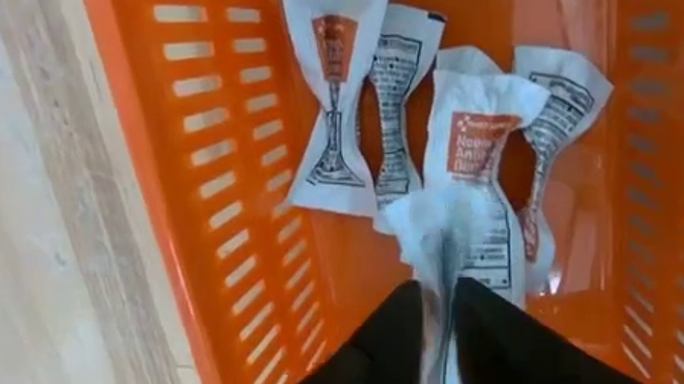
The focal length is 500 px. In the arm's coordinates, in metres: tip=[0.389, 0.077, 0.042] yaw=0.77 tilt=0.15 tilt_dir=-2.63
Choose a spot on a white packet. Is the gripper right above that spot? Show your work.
White packet: at (465, 194)
Spot straight below the gripper: (438, 270)
Offset right in the image ≈ 0.005 m
Offset up in the image ≈ 0.018 m
Image right, in the arm's axes = (cos(yaw), sin(yaw)) = (cos(0.77), sin(0.77)) = (0.718, 0.696)
Image up, in the arm's axes = (-sin(yaw), cos(yaw)) = (-0.696, 0.718)
Move = offset right · image right + offset up · image up = 0.005 · (0.718, 0.696) + 0.018 · (-0.696, 0.718) = (-0.009, 0.016) m
Goal = tip + move = (0.389, 0.077) + (-0.009, 0.016) = (0.380, 0.093) m
Length of the move = √((-0.009)² + 0.016²) = 0.018 m
Lined up (within 0.02 m)? 0.018 < 0.02, so yes
